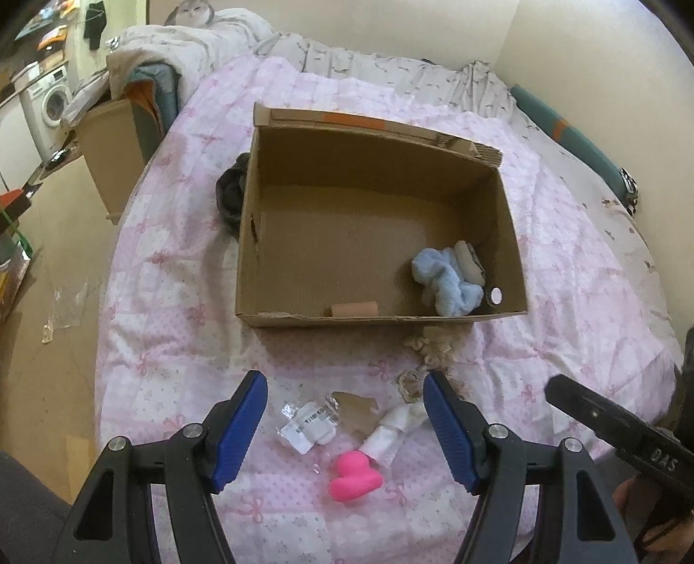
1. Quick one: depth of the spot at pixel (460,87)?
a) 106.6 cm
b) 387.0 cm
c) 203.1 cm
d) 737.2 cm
a
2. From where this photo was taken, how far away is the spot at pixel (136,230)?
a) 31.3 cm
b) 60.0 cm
a
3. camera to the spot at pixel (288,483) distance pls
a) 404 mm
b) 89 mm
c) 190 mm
c
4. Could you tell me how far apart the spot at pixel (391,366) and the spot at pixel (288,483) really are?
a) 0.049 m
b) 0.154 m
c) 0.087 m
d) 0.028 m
b
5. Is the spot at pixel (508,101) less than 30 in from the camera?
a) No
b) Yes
a
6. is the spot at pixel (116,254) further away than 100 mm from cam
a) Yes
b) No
a
